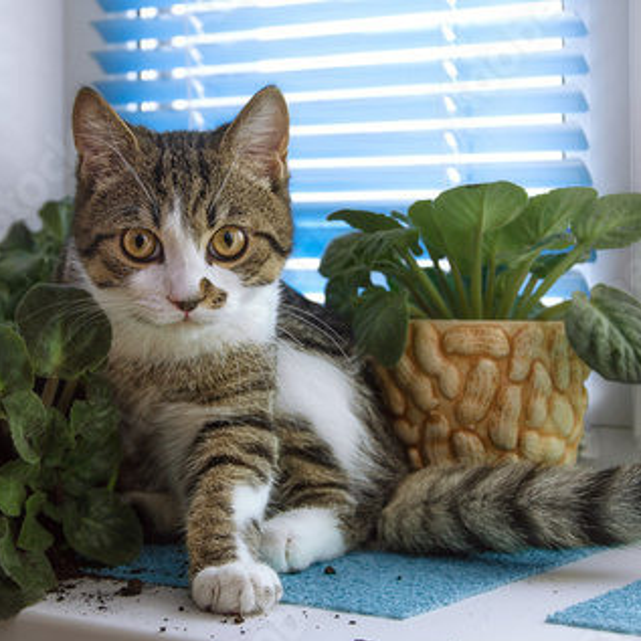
the cat at (294, 385) span across (mm): 201
the flower pot at (486, 393) span (mm): 139
the flower pot at (486, 393) distance from lens (mm): 963
